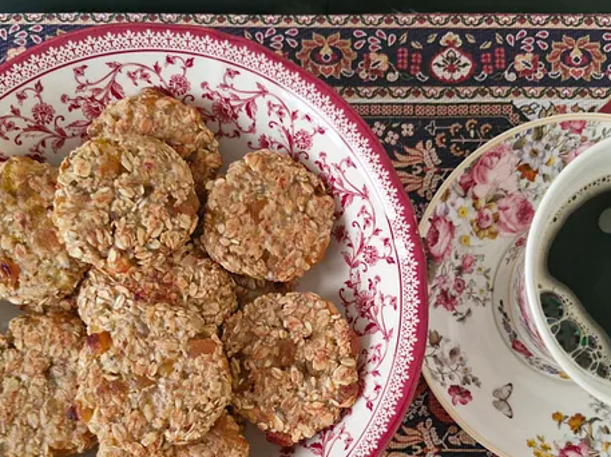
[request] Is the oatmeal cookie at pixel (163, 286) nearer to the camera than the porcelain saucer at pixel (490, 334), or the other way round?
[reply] The oatmeal cookie is closest.
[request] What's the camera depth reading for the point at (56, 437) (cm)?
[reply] About 37.4 cm from the camera.
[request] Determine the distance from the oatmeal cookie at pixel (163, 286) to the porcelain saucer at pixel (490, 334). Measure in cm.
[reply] Just about 15.4 cm.
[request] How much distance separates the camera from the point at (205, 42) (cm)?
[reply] Estimated at 35.9 cm.
